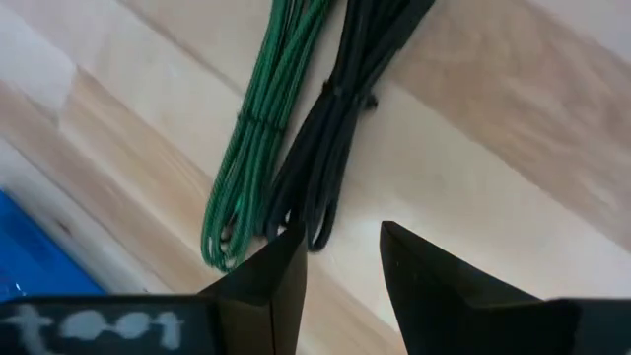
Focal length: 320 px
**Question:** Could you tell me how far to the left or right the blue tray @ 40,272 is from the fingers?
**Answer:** Left: 176 mm.

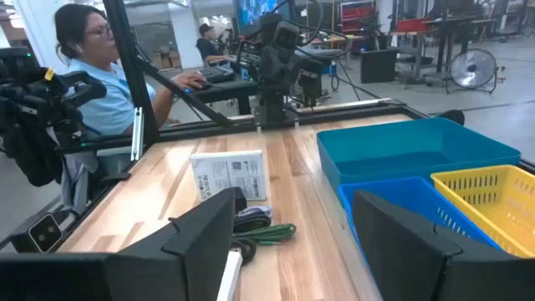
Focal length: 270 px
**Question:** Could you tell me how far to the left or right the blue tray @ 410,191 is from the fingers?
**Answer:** Right: 176 mm.

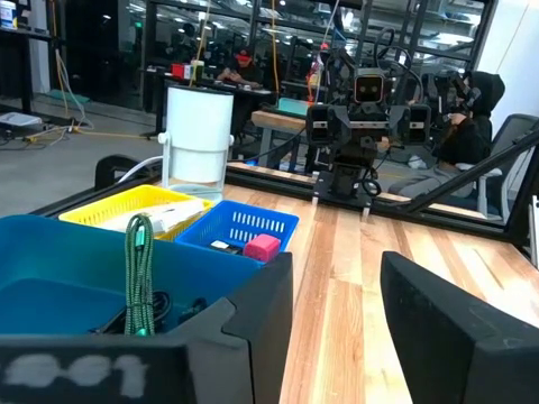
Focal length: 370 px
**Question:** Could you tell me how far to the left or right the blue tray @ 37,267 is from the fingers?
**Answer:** Left: 286 mm.

